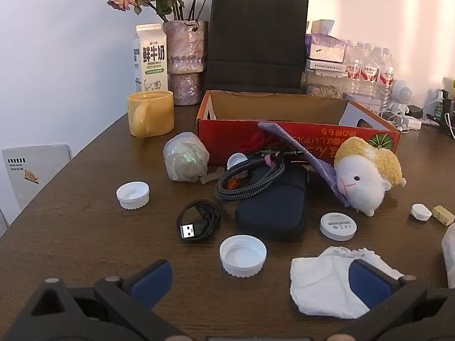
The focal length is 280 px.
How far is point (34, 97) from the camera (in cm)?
74.7
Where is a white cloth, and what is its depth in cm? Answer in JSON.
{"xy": [319, 285], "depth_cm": 22.3}
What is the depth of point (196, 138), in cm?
35.8
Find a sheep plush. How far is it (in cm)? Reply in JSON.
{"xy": [367, 171], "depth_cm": 31.9}
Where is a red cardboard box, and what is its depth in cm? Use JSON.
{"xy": [305, 110], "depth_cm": 61.7}
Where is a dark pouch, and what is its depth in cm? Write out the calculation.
Location: (276, 213)
Endpoints: (244, 199), (306, 202)
Size in the image = sqrt((306 - 244)**2 + (202 - 199)**2) = 62 px
Actual size ~ 6.7 cm
Distance from the camera = focal length * actual size / size in the image = 280 * 6.7 / 62 = 30.3 cm
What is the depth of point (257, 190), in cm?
30.2
